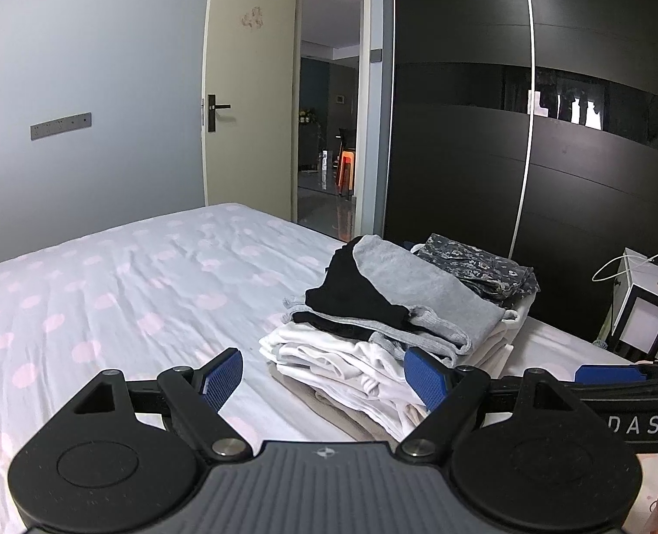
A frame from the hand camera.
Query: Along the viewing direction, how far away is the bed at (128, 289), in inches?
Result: 24.2 in
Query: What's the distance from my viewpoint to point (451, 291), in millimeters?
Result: 354 mm
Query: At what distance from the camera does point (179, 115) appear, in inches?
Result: 61.3 in
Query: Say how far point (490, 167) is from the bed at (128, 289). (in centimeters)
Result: 167.0 cm
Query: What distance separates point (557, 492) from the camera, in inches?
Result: 1.4 in
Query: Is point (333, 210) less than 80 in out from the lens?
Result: nope
